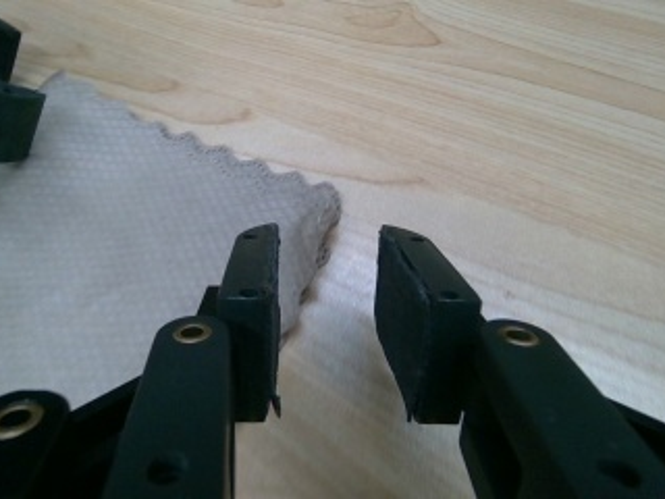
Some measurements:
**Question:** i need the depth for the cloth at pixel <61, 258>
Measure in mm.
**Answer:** 134 mm

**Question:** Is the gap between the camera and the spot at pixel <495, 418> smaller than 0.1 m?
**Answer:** Yes

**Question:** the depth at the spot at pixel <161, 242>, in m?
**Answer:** 0.136 m

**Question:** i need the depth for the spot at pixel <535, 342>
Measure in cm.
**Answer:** 6.9 cm

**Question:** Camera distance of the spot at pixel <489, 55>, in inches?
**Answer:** 6.7 in

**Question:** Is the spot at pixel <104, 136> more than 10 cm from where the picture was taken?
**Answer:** Yes

